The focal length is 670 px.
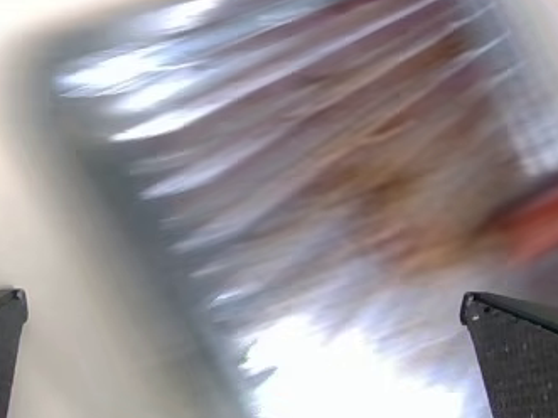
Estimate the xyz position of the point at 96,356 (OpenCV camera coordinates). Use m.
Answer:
(-0.030, 0.025, 0.107)

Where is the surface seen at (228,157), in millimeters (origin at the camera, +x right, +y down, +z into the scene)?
(-11, -11, 144)

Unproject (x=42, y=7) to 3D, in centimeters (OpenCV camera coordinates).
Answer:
(-4.3, -3.7, 11.9)

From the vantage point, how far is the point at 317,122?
170 millimetres

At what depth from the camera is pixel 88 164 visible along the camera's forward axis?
11.6cm

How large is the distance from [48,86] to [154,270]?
3.8cm

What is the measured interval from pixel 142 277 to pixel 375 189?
0.081 metres

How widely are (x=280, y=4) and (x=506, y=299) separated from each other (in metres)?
0.101

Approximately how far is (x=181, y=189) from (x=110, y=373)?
0.132 ft

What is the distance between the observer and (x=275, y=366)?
0.449ft

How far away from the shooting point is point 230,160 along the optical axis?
0.474ft

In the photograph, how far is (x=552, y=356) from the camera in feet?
0.273

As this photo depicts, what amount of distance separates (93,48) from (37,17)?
0.46 inches

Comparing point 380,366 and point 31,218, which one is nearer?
point 31,218

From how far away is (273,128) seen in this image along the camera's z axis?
15.8 centimetres

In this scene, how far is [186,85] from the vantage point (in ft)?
0.463

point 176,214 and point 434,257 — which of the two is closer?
point 176,214

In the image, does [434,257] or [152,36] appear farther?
[434,257]

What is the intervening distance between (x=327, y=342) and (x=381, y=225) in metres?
0.040

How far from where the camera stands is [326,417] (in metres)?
0.144

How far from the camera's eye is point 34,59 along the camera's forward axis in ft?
0.375
